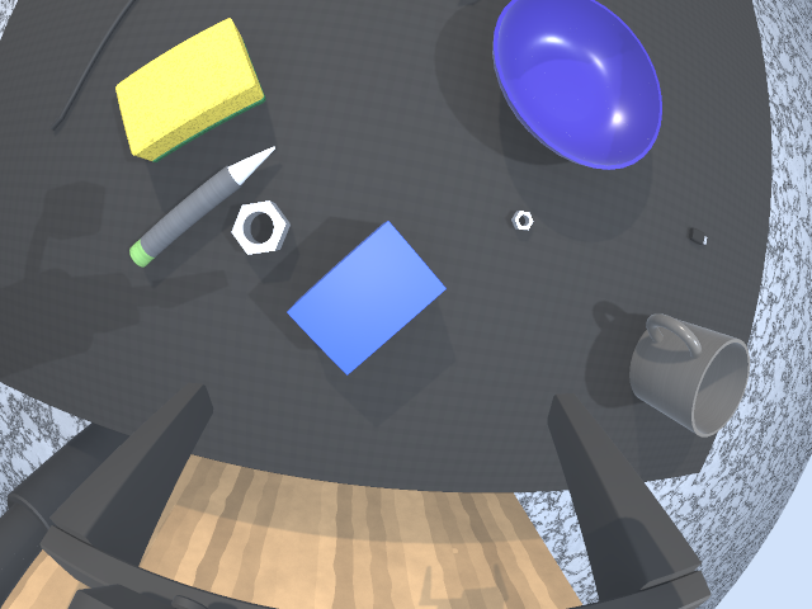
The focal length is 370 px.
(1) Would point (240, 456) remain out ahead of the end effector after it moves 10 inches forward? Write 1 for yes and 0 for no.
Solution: 0
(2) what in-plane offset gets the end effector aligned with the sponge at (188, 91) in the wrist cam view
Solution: Before approaching the sponge at (188, 91), the arm must first move 5.3 inches to the left and 4.2 inches up.
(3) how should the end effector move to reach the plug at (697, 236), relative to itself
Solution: The fingertips will meet the plug at (697, 236) after a gripper-frame move of 11.0 inches to the right, 0.1 inches up and 8.5 inches forward.
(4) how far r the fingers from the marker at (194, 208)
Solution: Distance from the fingertips to the marker at (194, 208): 7.9 inches.
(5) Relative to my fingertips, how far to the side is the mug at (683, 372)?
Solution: Seen from the wrist camera, the mug at (683, 372) is offset from the fingertips by 8.7 inches to the right.
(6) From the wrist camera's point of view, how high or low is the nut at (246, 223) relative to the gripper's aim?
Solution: Viewed through the wrist-mounted camera, the nut at (246, 223) is displaced vertically from the gripper's boresight by 0.5 inches up.
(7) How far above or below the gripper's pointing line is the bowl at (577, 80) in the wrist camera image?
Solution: The vertical component of the bowl at (577, 80)'s offset from the gripper axis, in the wrist image, is 4.8 inches up.
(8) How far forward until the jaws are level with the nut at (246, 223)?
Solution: Looking down the gripper's axis, the fingertips are behind the nut at (246, 223) by 6.1 inches.
